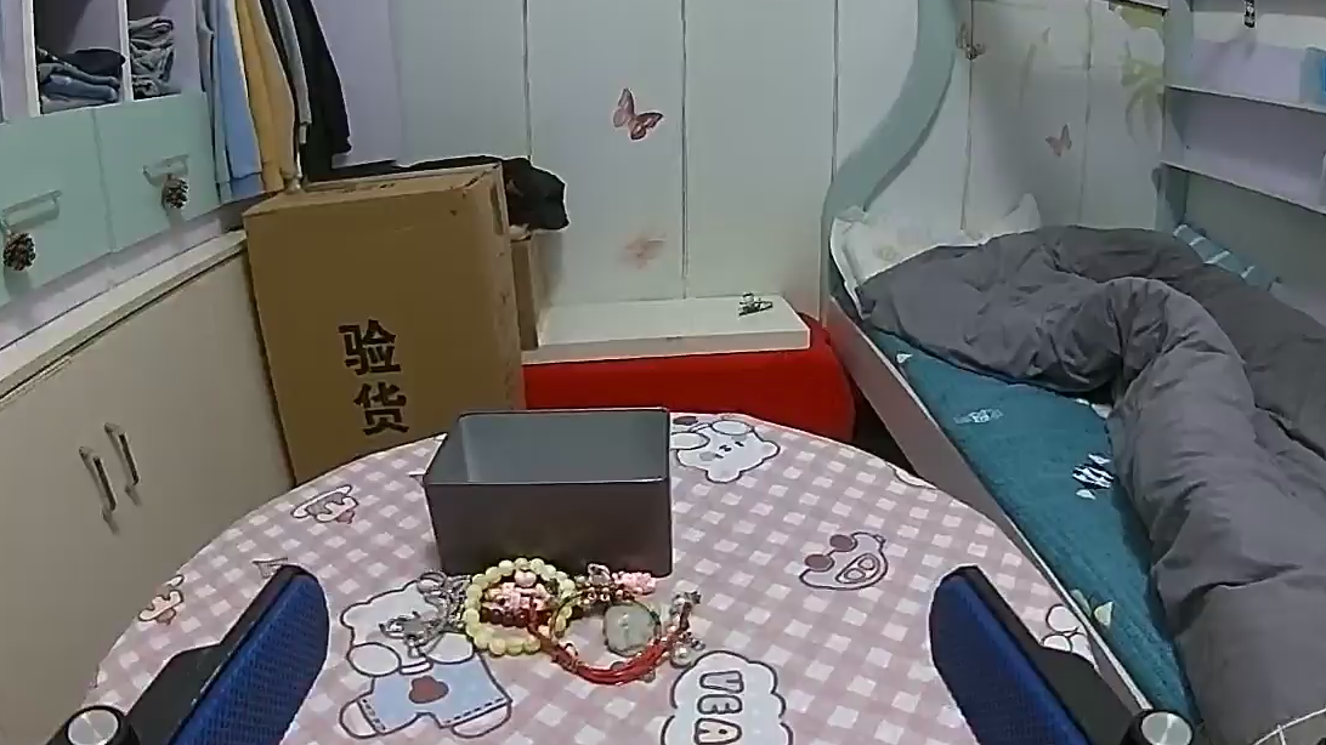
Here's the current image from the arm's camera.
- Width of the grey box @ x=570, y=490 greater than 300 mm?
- no
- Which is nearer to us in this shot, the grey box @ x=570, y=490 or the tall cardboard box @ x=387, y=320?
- the grey box
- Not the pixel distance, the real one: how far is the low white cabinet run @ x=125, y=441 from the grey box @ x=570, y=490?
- ~793 mm
